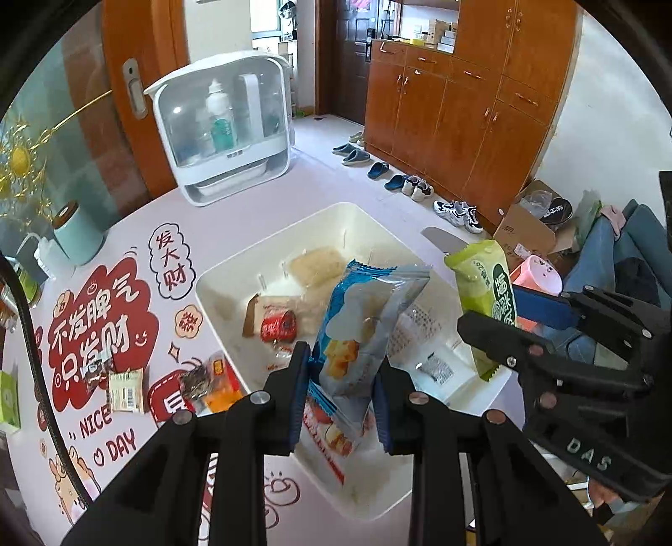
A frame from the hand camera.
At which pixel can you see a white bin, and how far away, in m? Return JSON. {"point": [235, 273], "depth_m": 0.311}
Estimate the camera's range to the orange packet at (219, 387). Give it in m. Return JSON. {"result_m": 0.255}
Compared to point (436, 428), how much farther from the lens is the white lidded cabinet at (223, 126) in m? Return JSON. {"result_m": 0.337}
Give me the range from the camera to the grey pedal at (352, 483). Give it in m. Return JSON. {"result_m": null}
